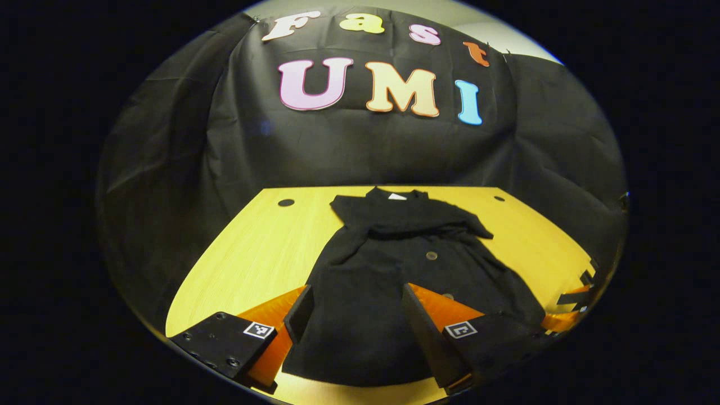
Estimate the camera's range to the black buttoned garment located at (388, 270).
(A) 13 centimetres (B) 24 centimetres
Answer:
B
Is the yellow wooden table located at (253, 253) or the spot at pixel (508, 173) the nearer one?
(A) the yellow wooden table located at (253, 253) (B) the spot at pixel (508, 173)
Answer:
A
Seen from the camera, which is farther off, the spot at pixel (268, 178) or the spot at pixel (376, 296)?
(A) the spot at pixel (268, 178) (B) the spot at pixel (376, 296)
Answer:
A
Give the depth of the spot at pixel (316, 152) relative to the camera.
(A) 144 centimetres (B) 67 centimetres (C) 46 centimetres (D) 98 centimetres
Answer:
B
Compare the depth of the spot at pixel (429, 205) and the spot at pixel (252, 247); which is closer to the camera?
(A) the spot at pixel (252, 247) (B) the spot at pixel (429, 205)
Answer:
A
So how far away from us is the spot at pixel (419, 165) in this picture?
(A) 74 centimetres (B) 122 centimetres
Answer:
A
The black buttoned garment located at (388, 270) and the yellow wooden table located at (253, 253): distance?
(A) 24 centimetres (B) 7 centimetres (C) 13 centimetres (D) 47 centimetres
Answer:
A
